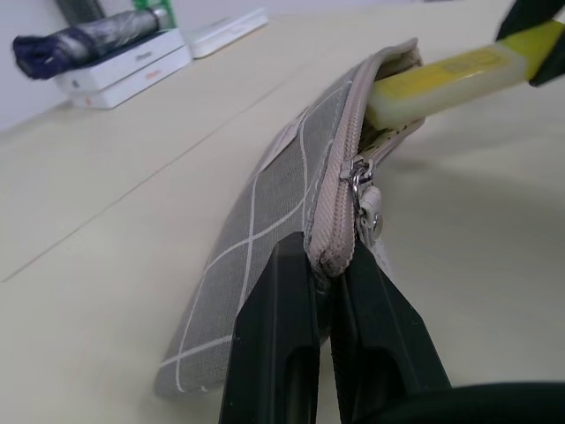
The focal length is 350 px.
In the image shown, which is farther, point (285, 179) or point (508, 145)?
point (508, 145)

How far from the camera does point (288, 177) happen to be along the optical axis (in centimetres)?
14.2

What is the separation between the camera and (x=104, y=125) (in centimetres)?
42.6

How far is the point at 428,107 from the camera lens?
0.167 meters

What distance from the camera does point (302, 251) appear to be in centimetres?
7.5

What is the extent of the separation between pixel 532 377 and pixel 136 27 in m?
0.596

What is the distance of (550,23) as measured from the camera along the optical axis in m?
0.180

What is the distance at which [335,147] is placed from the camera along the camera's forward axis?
0.315 ft

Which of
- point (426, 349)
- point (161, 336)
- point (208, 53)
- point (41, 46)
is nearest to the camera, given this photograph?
point (426, 349)

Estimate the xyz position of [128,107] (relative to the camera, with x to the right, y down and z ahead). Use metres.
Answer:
(-0.202, -0.141, 0.459)

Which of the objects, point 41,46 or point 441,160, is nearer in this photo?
point 441,160

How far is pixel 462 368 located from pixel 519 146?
15.6 centimetres

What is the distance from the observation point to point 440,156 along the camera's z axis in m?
0.221

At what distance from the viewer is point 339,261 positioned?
0.071m

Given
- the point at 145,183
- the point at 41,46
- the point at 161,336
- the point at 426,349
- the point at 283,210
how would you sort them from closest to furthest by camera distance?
the point at 426,349, the point at 283,210, the point at 161,336, the point at 145,183, the point at 41,46

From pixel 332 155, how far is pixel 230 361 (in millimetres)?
57

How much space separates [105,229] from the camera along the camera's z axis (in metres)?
0.248

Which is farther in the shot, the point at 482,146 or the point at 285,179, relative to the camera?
the point at 482,146

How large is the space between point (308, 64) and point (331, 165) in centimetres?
37.7

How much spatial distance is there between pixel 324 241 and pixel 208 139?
0.273 meters

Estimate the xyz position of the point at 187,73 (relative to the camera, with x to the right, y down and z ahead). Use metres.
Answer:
(-0.139, -0.207, 0.516)

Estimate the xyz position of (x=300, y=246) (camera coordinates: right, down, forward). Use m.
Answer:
(0.004, 0.007, 0.076)

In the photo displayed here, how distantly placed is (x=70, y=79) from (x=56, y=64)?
0.078ft
